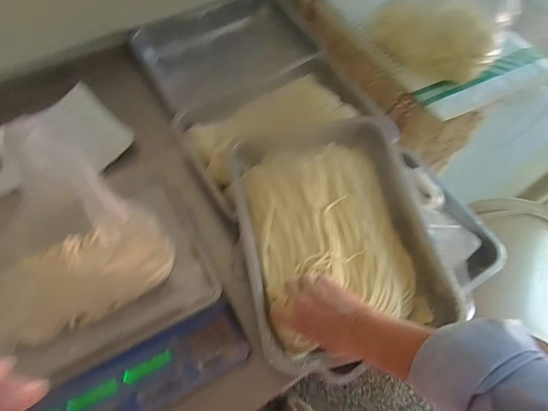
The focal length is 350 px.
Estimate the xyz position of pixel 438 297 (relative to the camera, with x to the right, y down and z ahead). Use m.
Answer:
(0.248, 0.138, 0.522)

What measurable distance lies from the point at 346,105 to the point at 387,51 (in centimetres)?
14.4

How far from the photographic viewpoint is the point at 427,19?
0.68 m

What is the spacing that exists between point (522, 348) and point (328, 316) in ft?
0.59

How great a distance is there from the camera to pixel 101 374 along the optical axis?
47.1 cm

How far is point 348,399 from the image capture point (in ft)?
4.01

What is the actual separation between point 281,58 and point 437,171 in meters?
0.62

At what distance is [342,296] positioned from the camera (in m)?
0.40

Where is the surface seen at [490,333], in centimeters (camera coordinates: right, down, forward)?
(18.4, 10.9, 29.4)

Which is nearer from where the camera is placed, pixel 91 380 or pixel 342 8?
pixel 91 380

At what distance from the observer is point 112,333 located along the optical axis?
0.47m

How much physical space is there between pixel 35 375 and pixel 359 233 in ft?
1.58

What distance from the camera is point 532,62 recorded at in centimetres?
77.4

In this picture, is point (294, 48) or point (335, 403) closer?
point (294, 48)

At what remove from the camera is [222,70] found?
2.787 ft

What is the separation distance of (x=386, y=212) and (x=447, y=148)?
50.9 cm

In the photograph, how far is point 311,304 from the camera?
404 millimetres

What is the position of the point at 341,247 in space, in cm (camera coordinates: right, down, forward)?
(10.3, 6.4, 53.4)

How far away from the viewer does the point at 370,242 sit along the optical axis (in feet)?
1.79

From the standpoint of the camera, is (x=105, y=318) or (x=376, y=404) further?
(x=376, y=404)

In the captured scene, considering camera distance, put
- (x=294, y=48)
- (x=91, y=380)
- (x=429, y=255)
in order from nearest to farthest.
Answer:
(x=91, y=380)
(x=429, y=255)
(x=294, y=48)

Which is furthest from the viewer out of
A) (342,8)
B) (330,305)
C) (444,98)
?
(342,8)

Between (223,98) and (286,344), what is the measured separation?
0.53m
